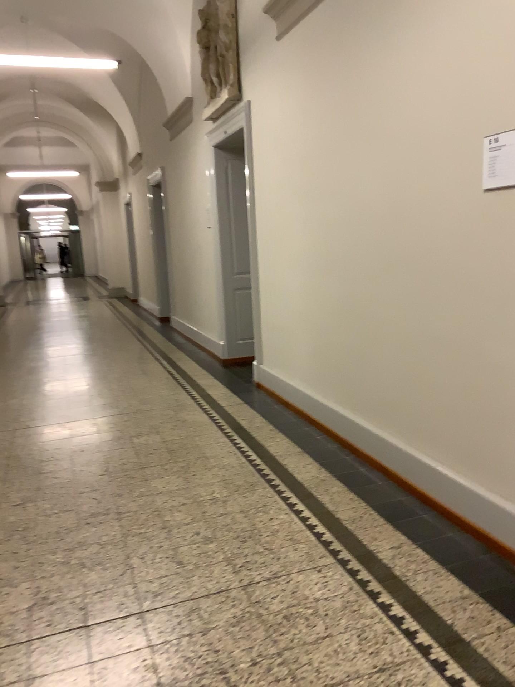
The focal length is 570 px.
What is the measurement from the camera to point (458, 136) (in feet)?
8.03

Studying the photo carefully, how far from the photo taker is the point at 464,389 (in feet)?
8.50

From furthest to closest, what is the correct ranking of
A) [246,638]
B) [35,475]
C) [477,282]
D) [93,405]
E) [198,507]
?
[93,405] → [35,475] → [198,507] → [477,282] → [246,638]

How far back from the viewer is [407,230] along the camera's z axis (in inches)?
114

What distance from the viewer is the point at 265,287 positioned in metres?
4.88

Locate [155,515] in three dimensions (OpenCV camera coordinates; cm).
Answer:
(-51, 91, 288)

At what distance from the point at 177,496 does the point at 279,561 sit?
0.85 m

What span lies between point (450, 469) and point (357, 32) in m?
2.38

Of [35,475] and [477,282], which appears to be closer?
[477,282]

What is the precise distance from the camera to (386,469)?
3258mm

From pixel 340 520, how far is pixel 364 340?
3.64 feet

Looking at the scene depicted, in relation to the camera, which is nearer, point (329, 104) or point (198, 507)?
point (198, 507)

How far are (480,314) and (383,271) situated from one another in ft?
2.57

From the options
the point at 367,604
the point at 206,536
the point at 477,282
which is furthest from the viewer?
the point at 206,536

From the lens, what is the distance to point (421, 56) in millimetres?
2637

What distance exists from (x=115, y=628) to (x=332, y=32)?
3.30 m

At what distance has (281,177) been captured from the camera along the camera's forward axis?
14.2ft

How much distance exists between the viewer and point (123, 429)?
14.0 feet

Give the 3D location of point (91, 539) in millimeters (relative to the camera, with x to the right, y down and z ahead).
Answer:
(-778, 958, 2680)

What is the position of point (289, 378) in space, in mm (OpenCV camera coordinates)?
(267, 339, 4551)

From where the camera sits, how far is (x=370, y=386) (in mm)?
3396

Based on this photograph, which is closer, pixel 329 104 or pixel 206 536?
pixel 206 536

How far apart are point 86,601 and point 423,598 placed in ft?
4.25
